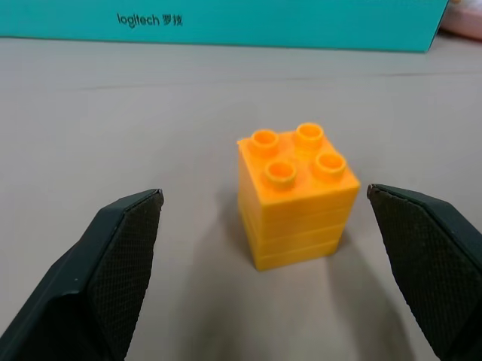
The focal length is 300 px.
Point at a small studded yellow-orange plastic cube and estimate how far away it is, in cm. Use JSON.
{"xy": [295, 195], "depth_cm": 9.0}
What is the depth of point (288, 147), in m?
0.11
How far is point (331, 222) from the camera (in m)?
0.10
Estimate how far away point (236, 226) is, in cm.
12.6
